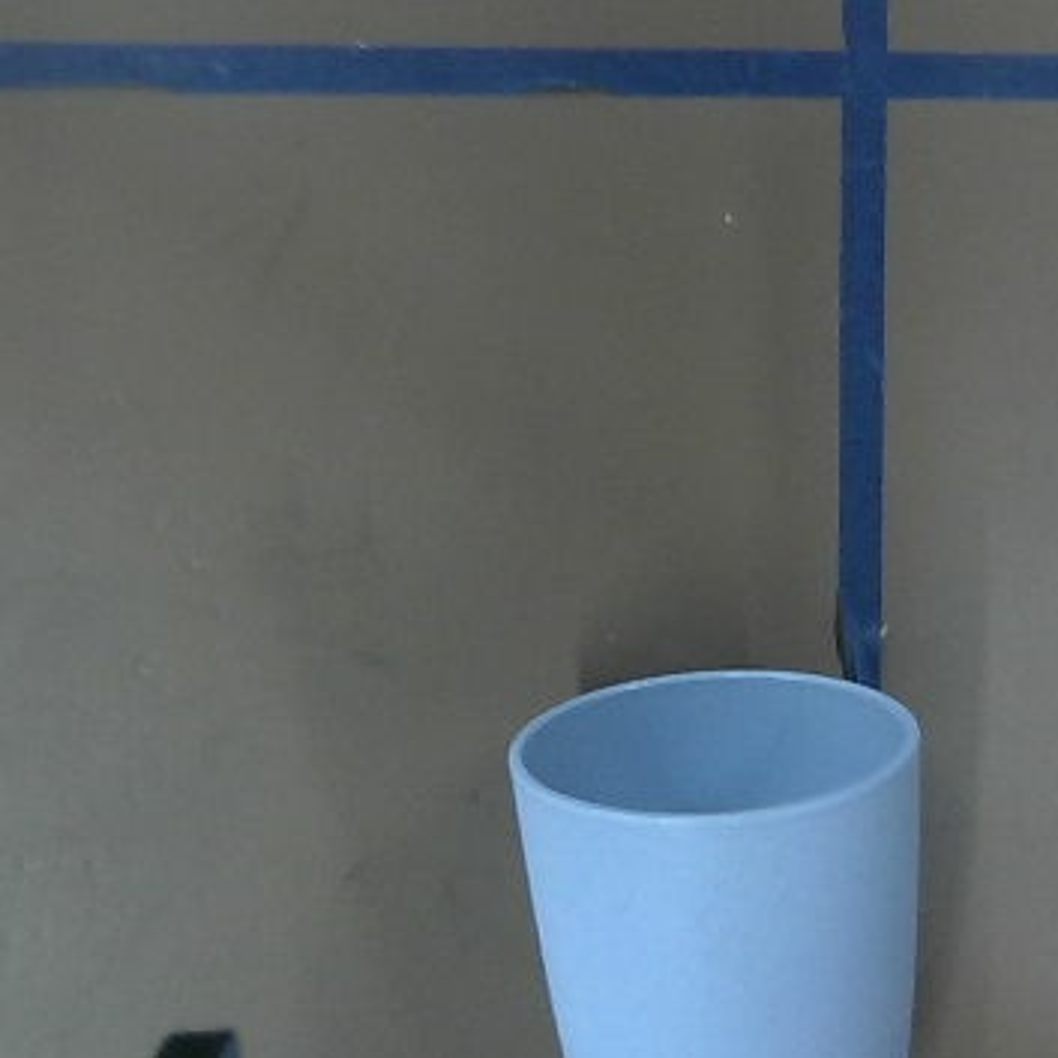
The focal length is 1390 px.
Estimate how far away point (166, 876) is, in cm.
29.9
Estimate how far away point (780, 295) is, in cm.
29.8
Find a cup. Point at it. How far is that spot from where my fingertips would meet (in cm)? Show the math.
Where the fingertips would meet: pixel (661, 1054), depth ≈ 16.0 cm
Cup: pixel (801, 855), depth ≈ 23.8 cm
Forward = object depth - fingertip depth = 23.8 - 16.0 = 7.8 cm
Right of the fingertips ≈ 3.0 cm
Down from the fingertips ≈ -0.6 cm
Total distance = √(forward² + right² + down²) = √(7.8² + 3.0² + (-0.6)²) = 8.4 cm
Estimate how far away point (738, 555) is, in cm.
30.4
